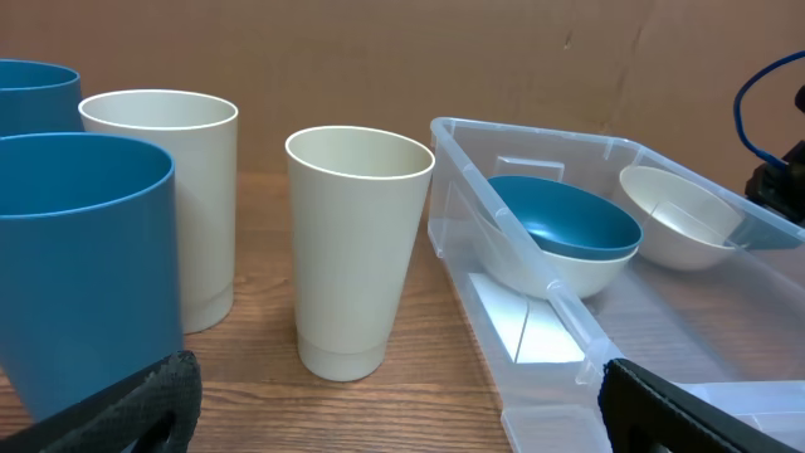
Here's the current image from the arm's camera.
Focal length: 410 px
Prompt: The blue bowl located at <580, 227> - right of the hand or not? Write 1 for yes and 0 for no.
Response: 1

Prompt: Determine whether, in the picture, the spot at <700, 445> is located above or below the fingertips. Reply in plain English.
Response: The spot at <700, 445> appears below the fingertips in the picture.

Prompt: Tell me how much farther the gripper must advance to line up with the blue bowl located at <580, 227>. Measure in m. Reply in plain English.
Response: The axial distance from the jaws to the blue bowl located at <580, 227> is 0.355 m.

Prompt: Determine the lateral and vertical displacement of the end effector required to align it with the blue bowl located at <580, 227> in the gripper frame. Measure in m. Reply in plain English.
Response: The alignment correction needed for the blue bowl located at <580, 227> in the gripper's frame is 0.204 m to the right and 0.135 m down.

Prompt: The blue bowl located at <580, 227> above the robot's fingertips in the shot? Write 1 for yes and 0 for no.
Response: 1.

